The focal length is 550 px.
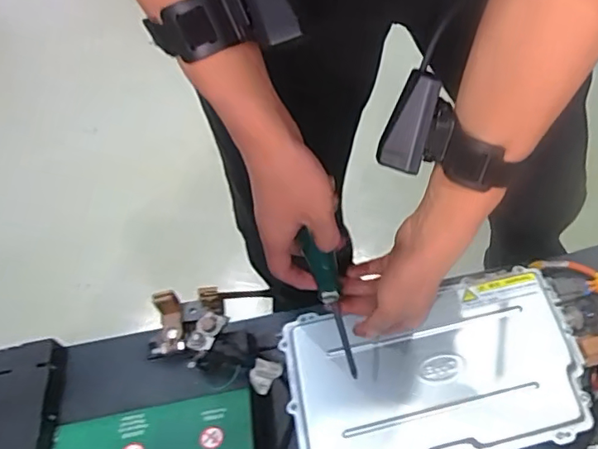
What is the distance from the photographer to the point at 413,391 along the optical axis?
0.583 metres

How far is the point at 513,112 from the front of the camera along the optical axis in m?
0.329

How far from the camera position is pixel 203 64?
38.1 cm

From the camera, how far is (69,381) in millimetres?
680

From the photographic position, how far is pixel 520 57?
1.033ft

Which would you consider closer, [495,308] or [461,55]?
[461,55]

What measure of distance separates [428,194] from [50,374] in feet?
1.594

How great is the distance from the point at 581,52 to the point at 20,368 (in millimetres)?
640

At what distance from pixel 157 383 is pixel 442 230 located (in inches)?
16.57

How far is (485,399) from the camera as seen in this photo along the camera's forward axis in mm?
561

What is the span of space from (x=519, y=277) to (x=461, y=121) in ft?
1.167

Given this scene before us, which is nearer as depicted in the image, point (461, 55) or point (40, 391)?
point (461, 55)

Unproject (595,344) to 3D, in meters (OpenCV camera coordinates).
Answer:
(0.349, 0.141, 0.587)

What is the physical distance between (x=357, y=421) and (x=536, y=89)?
0.398 metres

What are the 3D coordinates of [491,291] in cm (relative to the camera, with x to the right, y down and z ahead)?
(23.6, 8.2, 63.2)

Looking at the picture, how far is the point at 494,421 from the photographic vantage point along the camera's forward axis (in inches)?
21.69

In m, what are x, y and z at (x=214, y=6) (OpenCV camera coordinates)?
(-0.051, -0.143, 0.379)

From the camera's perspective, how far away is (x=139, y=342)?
0.704 m

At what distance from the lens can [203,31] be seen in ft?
1.225

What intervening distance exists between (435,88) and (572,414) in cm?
40.5
